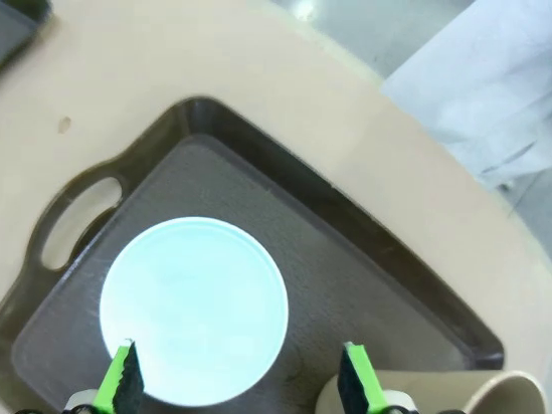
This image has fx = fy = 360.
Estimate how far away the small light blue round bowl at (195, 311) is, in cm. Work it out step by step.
Actual size ≈ 11.1 cm
Opposite edges: (130, 241), (260, 378)
Size in the image = √((260 - 130)² + (378 - 241)²) = 189 px
Distance = focal length · actual size / size in the image = 360 · 11.1 / 189 = 21.1 cm
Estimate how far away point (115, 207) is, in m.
0.27
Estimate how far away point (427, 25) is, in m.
1.33
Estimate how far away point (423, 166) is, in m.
0.33
